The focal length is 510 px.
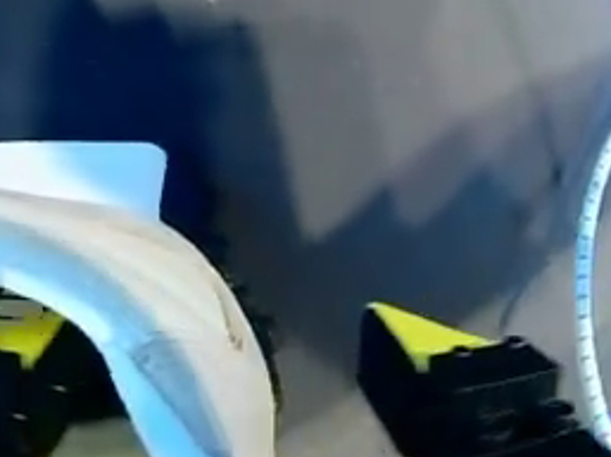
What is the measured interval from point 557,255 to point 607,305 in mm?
101

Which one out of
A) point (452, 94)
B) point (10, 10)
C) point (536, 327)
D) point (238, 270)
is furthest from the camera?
point (536, 327)

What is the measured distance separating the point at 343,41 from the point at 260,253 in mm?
85

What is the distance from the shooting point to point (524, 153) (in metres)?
0.238

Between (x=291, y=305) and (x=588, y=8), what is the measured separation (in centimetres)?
23.4

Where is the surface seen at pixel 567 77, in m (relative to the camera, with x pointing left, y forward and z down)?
(-0.147, 0.243, -0.074)

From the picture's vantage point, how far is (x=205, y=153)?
16.7cm

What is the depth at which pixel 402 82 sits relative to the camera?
0.638 feet

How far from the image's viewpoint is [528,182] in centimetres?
24.4

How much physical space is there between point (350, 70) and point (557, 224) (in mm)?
165

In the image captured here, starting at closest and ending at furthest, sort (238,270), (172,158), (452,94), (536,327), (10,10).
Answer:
1. (10,10)
2. (172,158)
3. (238,270)
4. (452,94)
5. (536,327)

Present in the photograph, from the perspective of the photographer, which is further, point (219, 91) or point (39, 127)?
point (219, 91)

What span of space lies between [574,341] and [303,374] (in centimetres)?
21.3

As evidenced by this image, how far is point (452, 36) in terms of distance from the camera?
7.90 inches

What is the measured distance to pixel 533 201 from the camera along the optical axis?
0.820ft

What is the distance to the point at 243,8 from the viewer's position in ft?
0.521

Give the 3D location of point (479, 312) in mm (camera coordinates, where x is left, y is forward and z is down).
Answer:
(-91, 251, 47)

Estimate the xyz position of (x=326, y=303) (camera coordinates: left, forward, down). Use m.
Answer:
(-0.009, 0.206, 0.031)

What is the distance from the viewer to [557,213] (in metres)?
0.263

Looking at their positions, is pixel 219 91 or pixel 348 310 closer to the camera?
pixel 219 91

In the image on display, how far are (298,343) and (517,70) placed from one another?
0.162 metres

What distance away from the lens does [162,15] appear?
148 mm

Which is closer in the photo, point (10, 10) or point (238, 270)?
point (10, 10)
